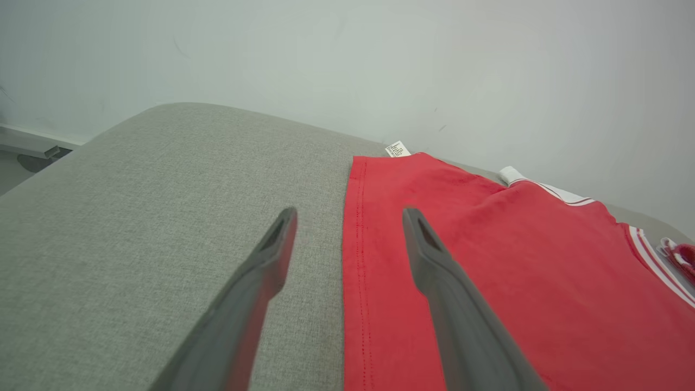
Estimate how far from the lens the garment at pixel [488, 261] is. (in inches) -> 9.5 in.
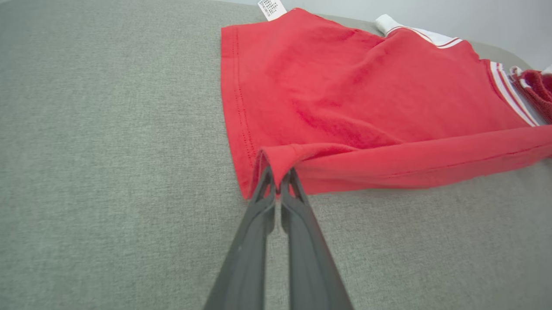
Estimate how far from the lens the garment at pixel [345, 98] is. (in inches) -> 7.9 in.
